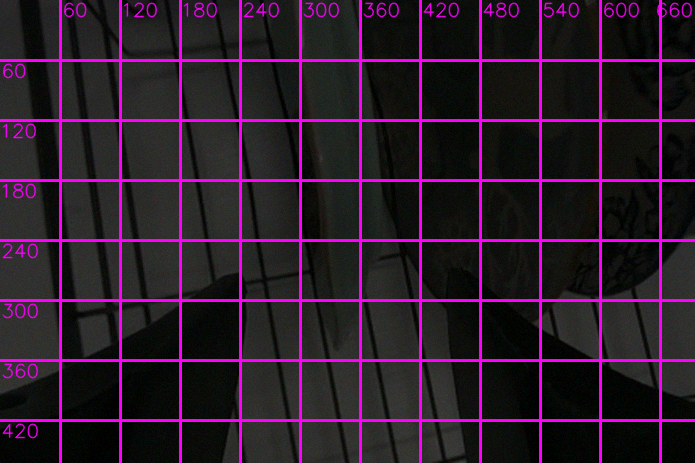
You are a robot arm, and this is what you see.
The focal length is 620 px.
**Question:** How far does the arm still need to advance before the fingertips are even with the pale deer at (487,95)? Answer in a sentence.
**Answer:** Looking down the gripper's axis, the fingertips are behind the pale deer at (487,95) by 12.1 cm.

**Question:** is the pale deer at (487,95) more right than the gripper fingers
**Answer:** yep

